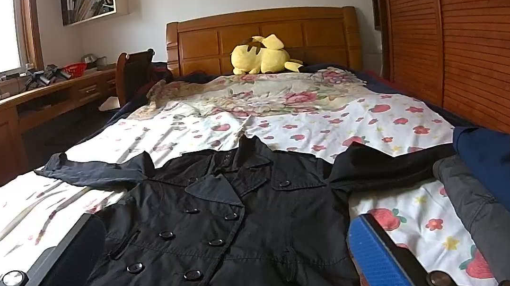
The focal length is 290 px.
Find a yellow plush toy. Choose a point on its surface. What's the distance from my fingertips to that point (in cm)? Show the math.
Where the fingertips would meet: pixel (226, 214), depth ≈ 12.9 cm
Yellow plush toy: pixel (262, 54), depth ≈ 181.8 cm
Ahead = object depth - fingertip depth = 181.8 - 12.9 = 168.9 cm
Right of the fingertips ≈ 24.7 cm
Down from the fingertips ≈ -55.7 cm
Total distance = √(ahead² + right² + down²) = √(168.9² + 24.7² + (-55.7)²) = 179.6 cm
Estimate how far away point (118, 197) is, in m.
0.63
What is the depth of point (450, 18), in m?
0.80
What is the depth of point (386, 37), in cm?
152.3
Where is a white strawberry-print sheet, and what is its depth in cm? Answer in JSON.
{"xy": [26, 216], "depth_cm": 53.2}
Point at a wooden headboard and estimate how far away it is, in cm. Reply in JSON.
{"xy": [318, 35], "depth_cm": 189.8}
